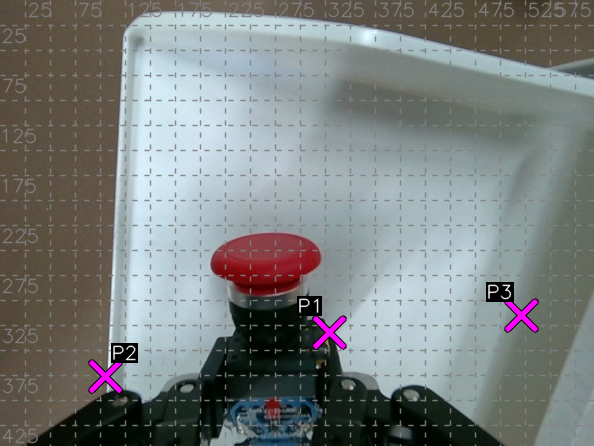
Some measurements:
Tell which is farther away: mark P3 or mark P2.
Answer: Mark P2.
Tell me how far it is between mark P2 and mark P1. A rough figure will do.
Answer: 264 mm.
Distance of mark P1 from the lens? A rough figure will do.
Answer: 228 mm.
